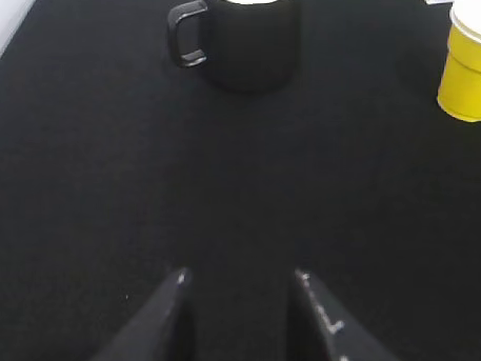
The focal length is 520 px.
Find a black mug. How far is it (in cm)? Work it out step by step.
Pixel: (245, 18)
Opposite edges: (167, 18), (299, 22)
Size in the image = √((299 - 167)² + (22 - 18)²) = 132 px
True size ≈ 10.6 cm
Distance = focal length × true size / size in the image = 520 × 10.6 / 132 = 41.8 cm
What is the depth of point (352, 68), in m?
0.45
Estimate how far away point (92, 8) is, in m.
0.52
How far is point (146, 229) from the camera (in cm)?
34.3
